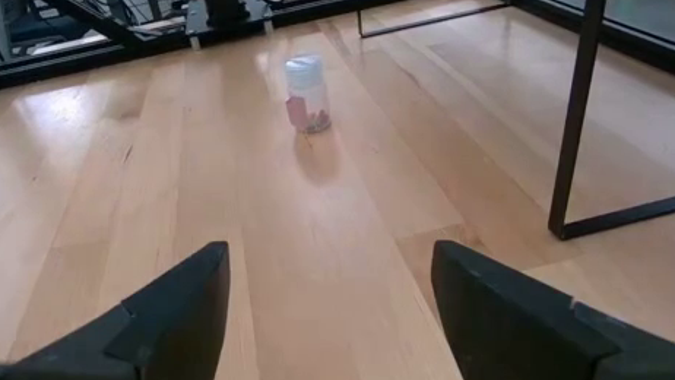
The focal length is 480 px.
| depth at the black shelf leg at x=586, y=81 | 22.7cm |
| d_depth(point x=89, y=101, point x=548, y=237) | 26.5cm |
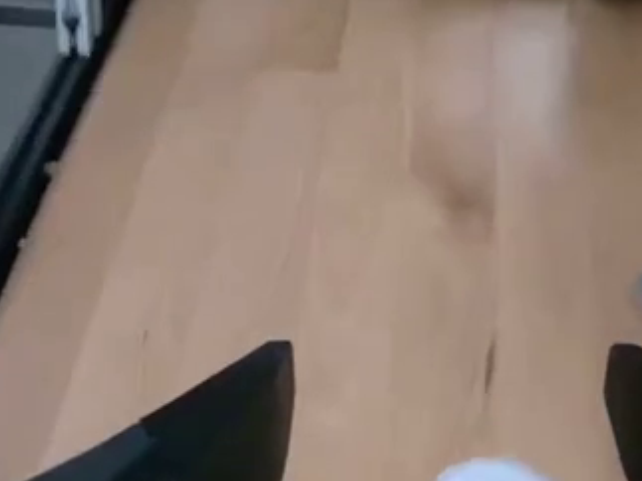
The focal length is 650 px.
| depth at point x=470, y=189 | 33.7cm |
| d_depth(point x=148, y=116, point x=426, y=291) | 7.9cm |
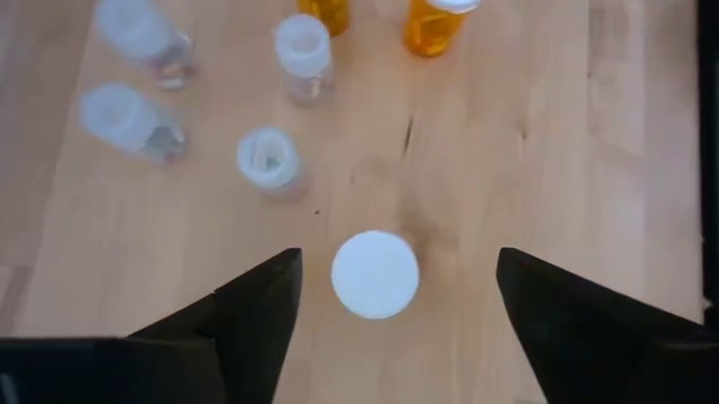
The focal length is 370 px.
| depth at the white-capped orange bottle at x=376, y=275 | 18.7cm |
